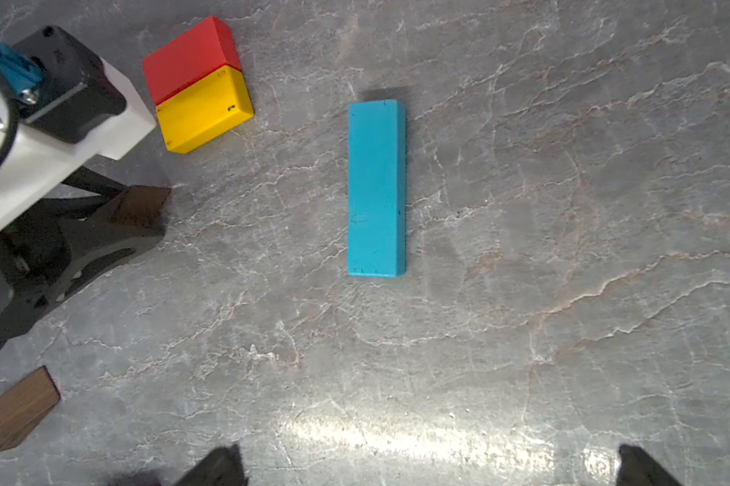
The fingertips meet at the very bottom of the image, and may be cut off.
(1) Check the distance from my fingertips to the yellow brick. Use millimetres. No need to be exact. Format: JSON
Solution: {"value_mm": 240}
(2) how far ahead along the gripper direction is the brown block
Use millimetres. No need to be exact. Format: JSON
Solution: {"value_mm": 155}
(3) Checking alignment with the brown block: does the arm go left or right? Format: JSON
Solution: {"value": "left"}
